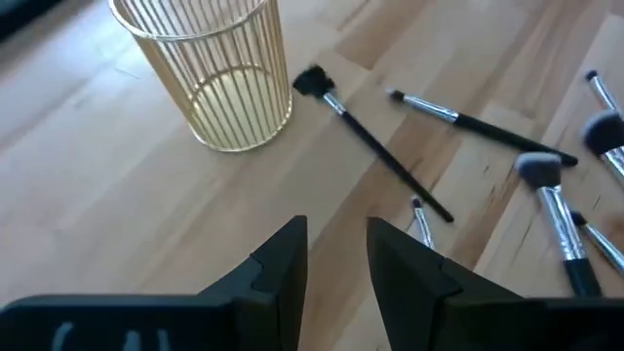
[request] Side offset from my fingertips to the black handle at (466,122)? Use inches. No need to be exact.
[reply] 4 in to the right
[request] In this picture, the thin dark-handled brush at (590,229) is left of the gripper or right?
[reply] right
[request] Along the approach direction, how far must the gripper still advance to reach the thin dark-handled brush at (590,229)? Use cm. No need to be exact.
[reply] 8 cm
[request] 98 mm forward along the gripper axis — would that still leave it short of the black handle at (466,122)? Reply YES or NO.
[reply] YES
